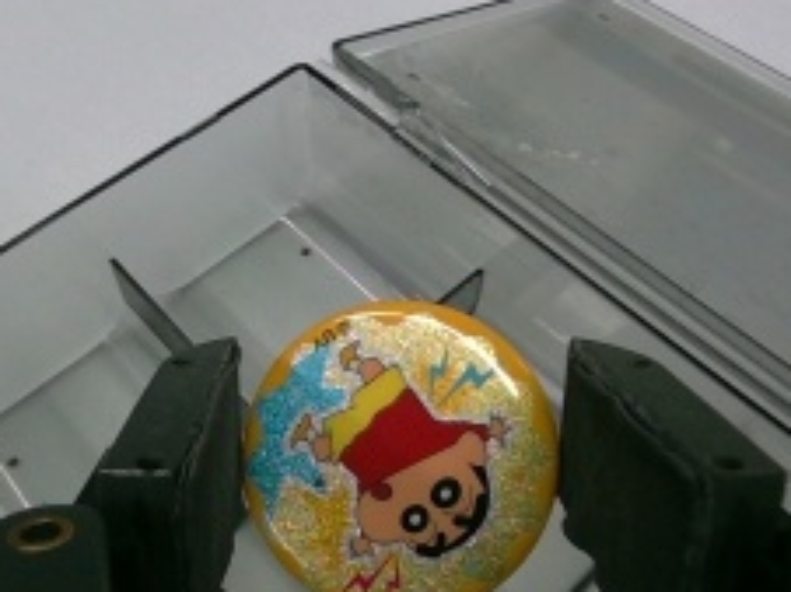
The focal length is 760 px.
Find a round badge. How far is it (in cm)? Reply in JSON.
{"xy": [400, 443], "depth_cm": 8.9}
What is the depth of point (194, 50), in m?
0.247
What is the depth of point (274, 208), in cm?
20.1
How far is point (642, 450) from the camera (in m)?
0.076
